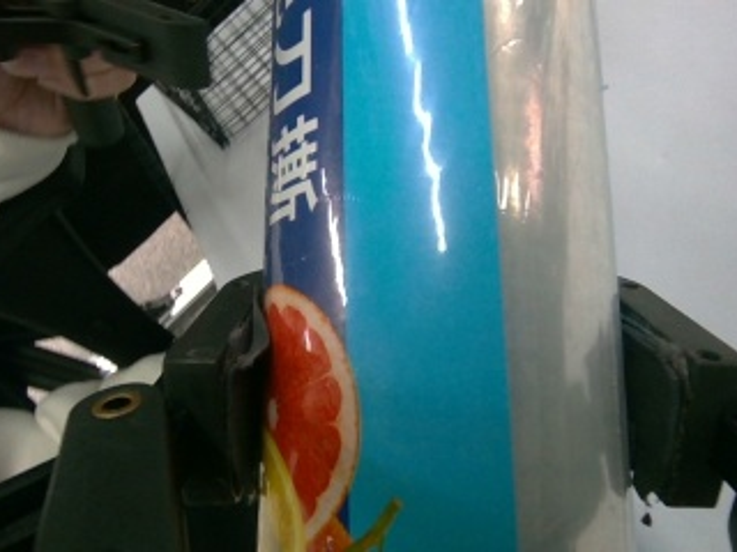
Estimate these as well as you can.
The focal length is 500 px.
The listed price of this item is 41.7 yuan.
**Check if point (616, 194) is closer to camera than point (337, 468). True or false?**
false

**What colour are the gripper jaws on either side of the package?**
Black

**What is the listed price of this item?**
The listed price is 41.7 yuan.

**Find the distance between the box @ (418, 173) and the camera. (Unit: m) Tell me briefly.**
0.067 m, roughly.

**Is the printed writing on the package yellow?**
No, it's white.

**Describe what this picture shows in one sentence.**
A shiny blue package printed with Chinese characters and sliced citrus fruit is held between dark gripper jaws, with a wire mesh basket in the background.

